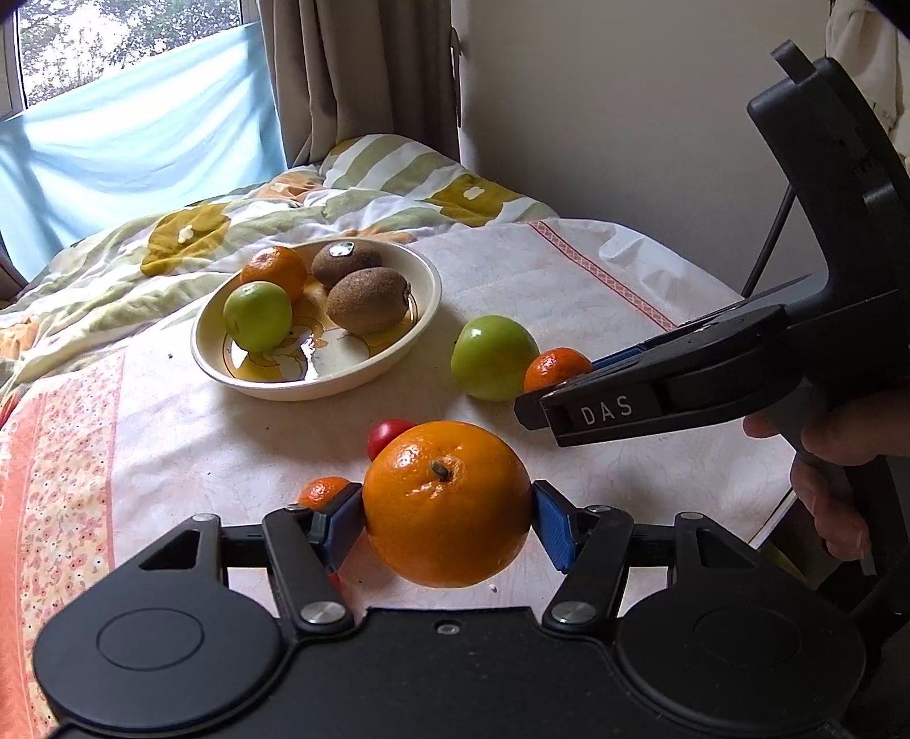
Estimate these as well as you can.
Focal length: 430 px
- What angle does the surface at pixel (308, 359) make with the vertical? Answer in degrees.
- approximately 89°
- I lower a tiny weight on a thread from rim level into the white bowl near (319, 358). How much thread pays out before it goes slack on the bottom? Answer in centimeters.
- approximately 3.1 cm
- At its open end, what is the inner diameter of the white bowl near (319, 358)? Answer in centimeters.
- approximately 18.4 cm
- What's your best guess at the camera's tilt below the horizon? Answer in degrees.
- approximately 44°
